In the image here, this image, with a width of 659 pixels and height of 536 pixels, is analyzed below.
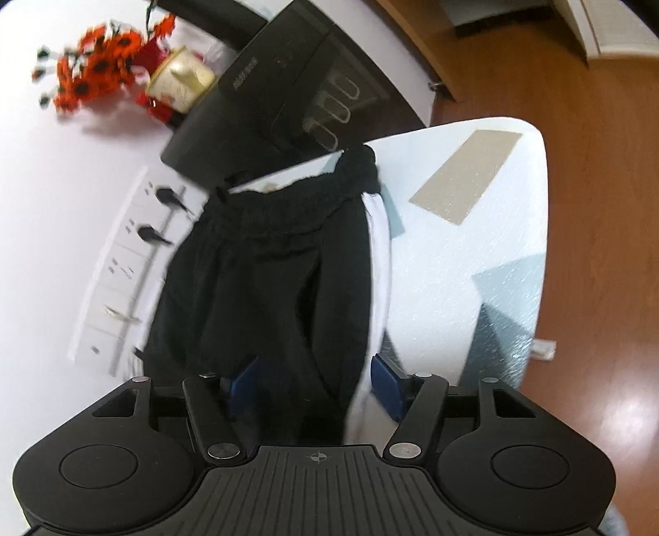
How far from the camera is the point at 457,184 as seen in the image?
0.17m

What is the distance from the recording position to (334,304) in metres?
0.20

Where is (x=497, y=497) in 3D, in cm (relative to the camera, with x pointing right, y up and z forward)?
(3.2, -3.8, 3.8)

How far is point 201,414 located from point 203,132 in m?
0.44

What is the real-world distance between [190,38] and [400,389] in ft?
2.28

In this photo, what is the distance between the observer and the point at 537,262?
0.13m

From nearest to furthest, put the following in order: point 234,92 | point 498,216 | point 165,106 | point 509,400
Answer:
1. point 509,400
2. point 498,216
3. point 234,92
4. point 165,106

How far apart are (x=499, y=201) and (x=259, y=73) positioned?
35.3cm

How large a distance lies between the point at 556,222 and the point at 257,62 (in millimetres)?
831

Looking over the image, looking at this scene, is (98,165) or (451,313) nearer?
(451,313)

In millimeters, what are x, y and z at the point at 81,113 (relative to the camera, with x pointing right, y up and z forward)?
(-471, 339, 400)

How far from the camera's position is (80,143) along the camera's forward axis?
1.359 feet

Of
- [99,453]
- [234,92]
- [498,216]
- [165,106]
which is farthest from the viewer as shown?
[165,106]

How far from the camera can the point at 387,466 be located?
51 millimetres

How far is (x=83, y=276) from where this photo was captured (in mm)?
462

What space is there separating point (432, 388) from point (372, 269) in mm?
117

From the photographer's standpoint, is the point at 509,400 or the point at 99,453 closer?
the point at 99,453

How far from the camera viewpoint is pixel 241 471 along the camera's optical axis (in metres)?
0.05

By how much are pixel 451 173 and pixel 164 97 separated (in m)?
0.43

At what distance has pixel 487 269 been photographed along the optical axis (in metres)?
0.15

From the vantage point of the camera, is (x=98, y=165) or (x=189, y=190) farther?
(x=189, y=190)

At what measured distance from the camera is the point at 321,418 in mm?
177

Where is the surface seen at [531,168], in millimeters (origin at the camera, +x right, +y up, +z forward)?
(125, 68, 139)
